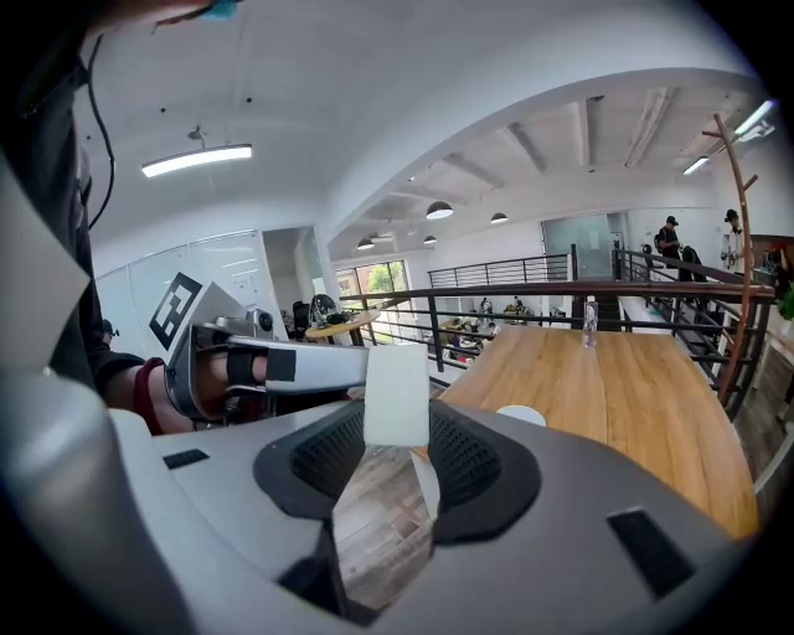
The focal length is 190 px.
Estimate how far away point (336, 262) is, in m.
5.32
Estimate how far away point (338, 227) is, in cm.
267.7
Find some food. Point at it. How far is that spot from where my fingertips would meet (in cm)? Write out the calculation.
Where the fingertips would meet: at (387, 402), depth ≈ 10.7 cm
Food: at (397, 396), depth ≈ 10.5 cm
Forward = object depth − fingertip depth = 10.5 − 10.7 = -0.2 cm
Right of the fingertips ≈ 0.6 cm
Down from the fingertips ≈ -0.5 cm
Distance = √(forward² + right² + down²) = √((-0.2)² + 0.6² + (-0.5)²) = 0.8 cm
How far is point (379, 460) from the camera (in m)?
1.09
